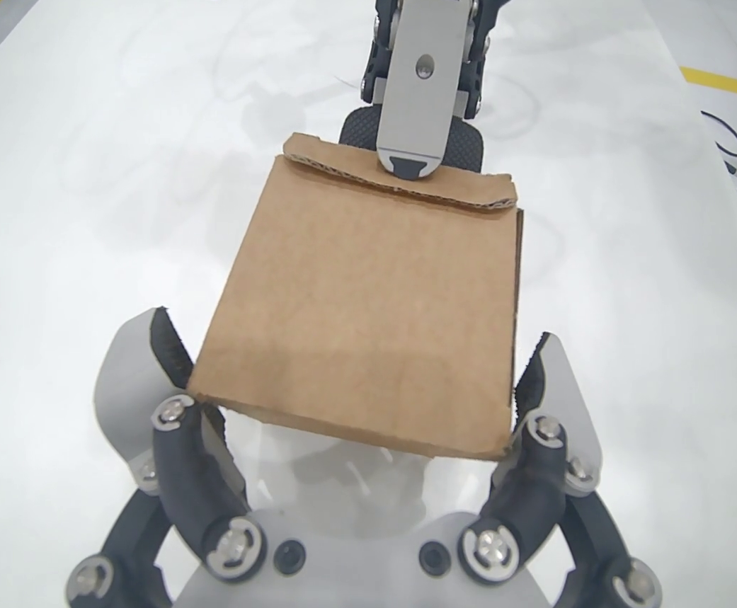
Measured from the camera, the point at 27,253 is 7 inches away.
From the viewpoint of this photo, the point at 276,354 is 3 inches away.
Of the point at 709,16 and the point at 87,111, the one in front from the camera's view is the point at 87,111.
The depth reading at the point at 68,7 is 11 inches.
